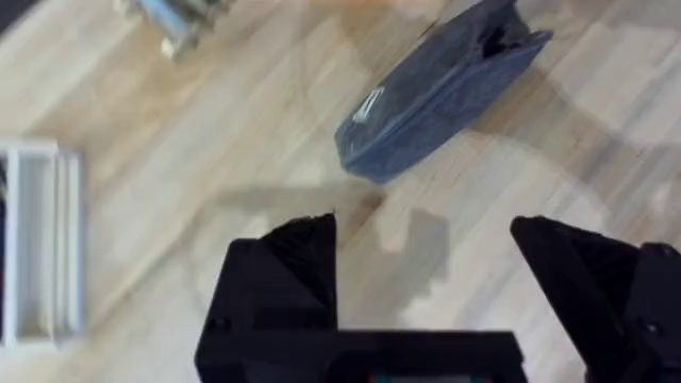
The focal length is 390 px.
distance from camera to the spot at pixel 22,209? 0.355 metres.
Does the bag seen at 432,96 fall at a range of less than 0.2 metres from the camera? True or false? False.
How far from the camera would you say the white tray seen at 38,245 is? 0.368 metres.
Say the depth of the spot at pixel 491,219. 0.421 metres.
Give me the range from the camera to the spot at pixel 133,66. 0.408 metres.
